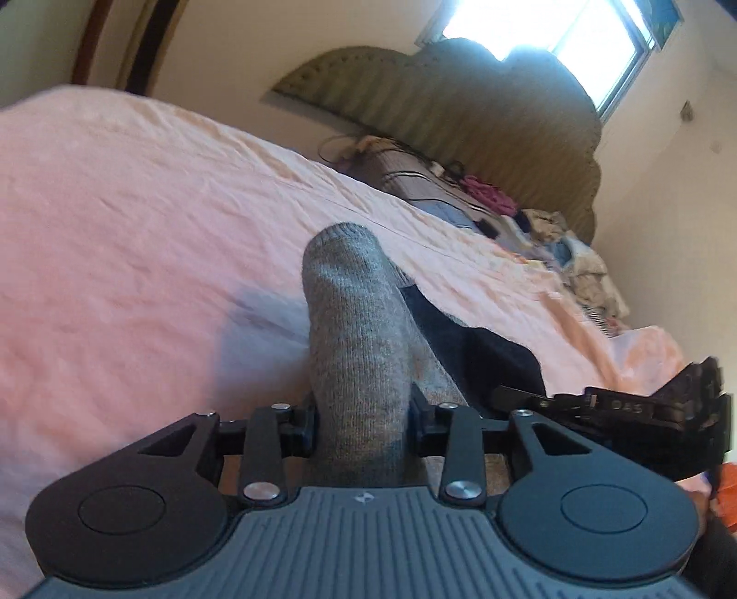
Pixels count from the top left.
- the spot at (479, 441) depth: 0.080 m
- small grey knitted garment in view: Y
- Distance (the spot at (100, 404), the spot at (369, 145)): 1.167 m
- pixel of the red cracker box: not found
